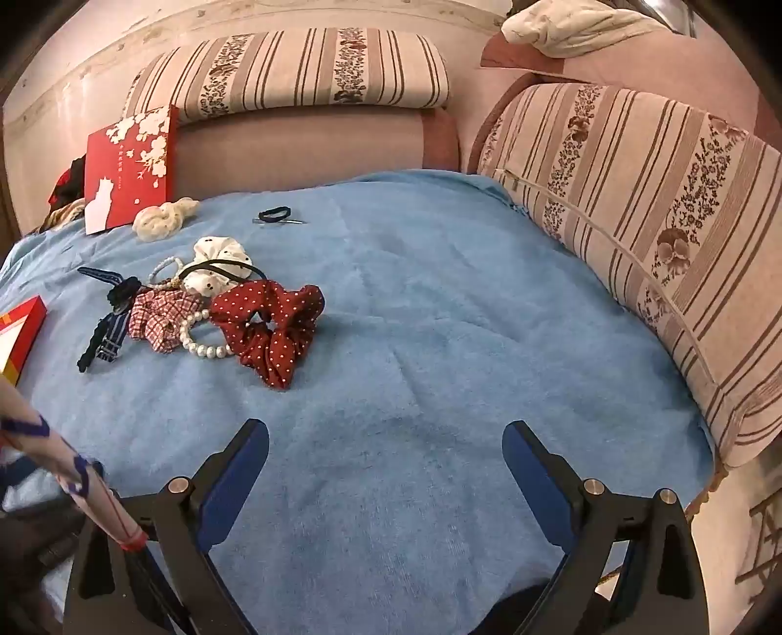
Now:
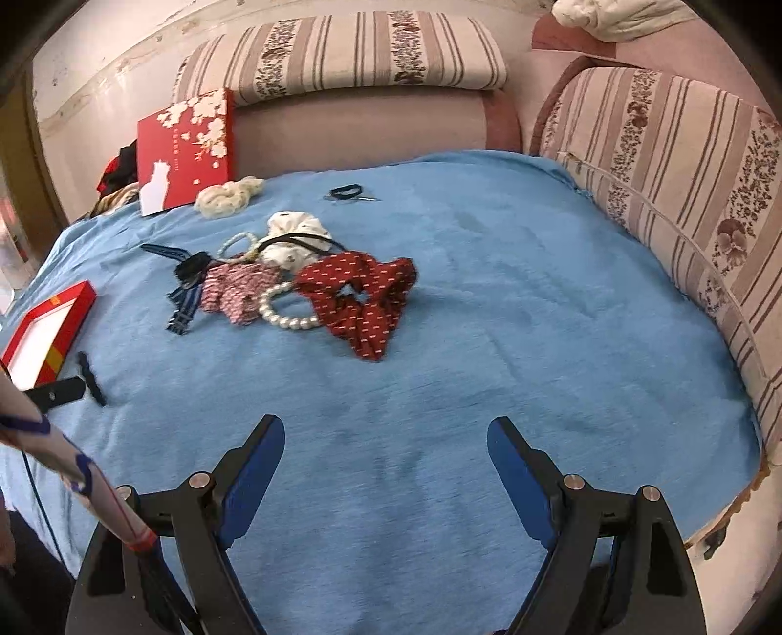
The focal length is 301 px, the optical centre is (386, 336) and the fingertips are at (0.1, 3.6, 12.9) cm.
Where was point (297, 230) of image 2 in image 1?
[219, 256]
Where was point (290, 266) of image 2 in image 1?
[209, 293]
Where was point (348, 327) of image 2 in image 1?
[256, 356]
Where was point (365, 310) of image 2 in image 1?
[272, 339]
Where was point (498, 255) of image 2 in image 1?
[418, 277]
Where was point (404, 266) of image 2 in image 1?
[309, 295]
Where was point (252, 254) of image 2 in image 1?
[176, 280]
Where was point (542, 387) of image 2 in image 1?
[455, 413]
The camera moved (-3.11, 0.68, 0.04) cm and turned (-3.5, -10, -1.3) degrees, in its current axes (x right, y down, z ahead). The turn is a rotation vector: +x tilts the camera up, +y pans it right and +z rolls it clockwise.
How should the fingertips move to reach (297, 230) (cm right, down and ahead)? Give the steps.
Match in image 1: (219, 256)
Lens distortion: too large to triangulate
Estimated depth: about 30.0 cm
Right of the camera: about -9.5 cm
Down from the camera: about -11.5 cm
From the fingertips = (right, down, depth) - fingertips = (-9.5, -11.5, 30.0) - (0.1, 3.6, 12.9) = (-9.6, -15.1, 17.1) cm
Would closing now pinch that exact spot? no
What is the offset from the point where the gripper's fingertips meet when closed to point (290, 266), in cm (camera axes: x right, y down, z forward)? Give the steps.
Match in image 1: (209, 293)
Lens distortion: too large to triangulate
Estimated depth: about 27.5 cm
Right of the camera: about -9.3 cm
Down from the camera: about -6.8 cm
From the fingertips = (right, down, depth) - fingertips = (-9.3, -6.8, 27.5) - (0.1, 3.6, 12.9) = (-9.4, -10.4, 14.6) cm
Would closing now pinch that exact spot? no
